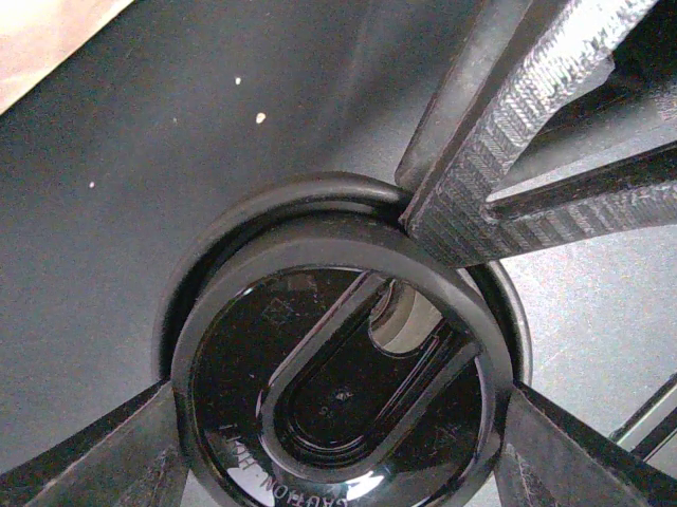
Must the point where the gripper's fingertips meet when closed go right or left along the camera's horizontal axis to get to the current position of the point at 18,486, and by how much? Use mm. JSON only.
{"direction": "left", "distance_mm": 40}

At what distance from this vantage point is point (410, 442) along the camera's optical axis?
0.083 m

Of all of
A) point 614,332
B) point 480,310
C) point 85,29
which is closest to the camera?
point 480,310

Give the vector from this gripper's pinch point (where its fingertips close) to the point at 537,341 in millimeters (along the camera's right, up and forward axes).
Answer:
(88, -5, 88)

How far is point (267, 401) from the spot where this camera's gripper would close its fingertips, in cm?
2.1

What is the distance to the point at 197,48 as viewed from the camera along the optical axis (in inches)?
6.24

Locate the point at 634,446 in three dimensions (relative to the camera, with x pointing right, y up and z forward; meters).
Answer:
(0.140, -0.090, 0.194)

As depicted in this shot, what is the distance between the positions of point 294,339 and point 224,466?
1.21 inches

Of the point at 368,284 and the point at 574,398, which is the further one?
the point at 574,398

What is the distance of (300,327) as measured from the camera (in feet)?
0.256

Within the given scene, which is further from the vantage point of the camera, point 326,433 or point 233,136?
point 233,136

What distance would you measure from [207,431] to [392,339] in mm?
42

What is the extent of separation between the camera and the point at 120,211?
0.564 feet

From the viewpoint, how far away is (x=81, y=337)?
0.602 feet

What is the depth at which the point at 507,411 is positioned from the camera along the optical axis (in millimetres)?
78

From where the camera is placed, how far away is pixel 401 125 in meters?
0.165

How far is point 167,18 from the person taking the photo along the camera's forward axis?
0.513ft

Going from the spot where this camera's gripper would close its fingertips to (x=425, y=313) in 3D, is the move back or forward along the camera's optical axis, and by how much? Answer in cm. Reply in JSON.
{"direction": "back", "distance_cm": 1.8}

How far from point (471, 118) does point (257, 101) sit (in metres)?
0.118

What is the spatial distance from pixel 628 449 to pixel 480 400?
17.0 cm

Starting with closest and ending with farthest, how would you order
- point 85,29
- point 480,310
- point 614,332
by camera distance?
1. point 480,310
2. point 85,29
3. point 614,332

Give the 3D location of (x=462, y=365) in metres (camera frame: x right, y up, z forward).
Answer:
(0.023, -0.021, 0.078)

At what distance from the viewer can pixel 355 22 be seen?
157 millimetres

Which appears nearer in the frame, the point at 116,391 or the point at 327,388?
the point at 327,388

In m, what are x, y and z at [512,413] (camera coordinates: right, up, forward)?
(0.032, -0.029, 0.076)

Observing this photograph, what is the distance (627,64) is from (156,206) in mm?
162

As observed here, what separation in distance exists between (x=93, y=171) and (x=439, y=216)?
15.4 cm
